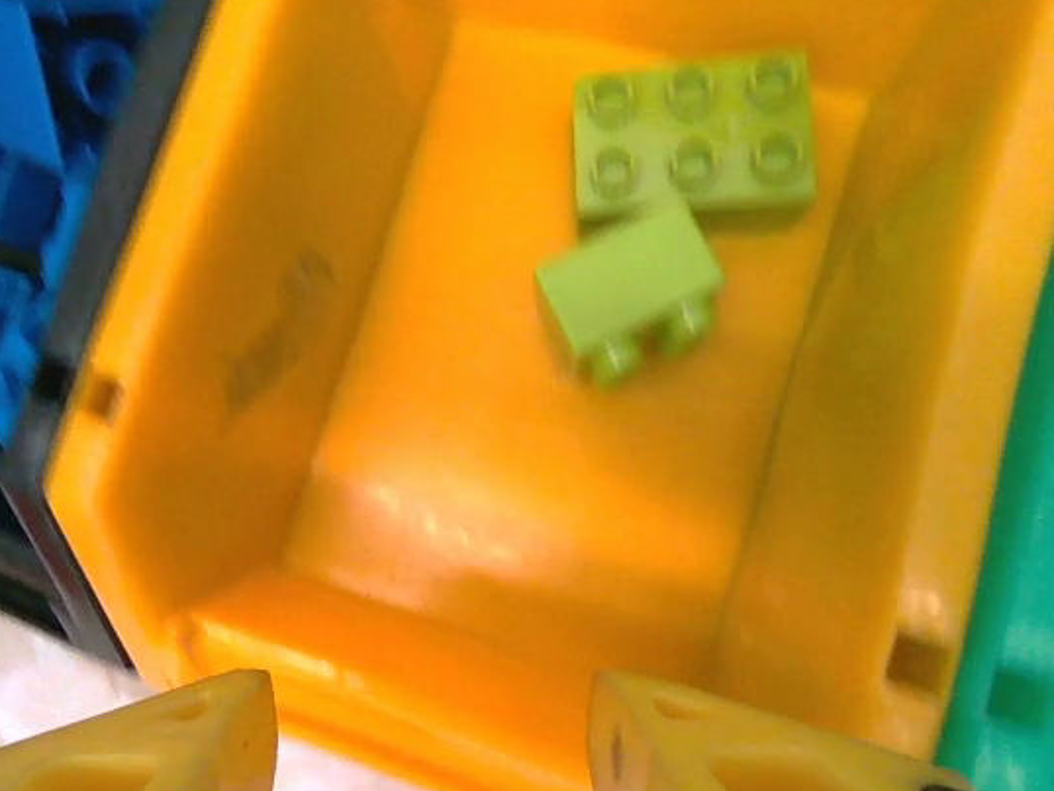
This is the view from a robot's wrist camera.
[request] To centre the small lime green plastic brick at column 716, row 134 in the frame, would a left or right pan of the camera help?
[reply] right
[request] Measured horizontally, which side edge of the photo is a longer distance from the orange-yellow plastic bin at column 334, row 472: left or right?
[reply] right
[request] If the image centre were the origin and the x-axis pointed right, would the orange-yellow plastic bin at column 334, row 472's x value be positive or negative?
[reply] negative
